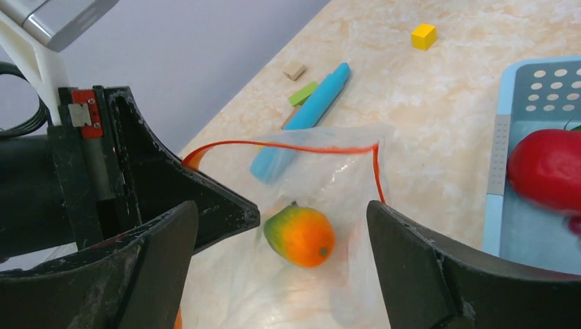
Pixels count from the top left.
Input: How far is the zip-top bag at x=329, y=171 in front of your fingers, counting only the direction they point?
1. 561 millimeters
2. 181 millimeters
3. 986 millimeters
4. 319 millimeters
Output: 2
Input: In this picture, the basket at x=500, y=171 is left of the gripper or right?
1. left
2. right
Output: 2
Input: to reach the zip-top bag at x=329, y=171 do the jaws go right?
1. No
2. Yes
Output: 2
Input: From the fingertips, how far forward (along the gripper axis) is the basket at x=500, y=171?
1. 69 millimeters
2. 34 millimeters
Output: 1
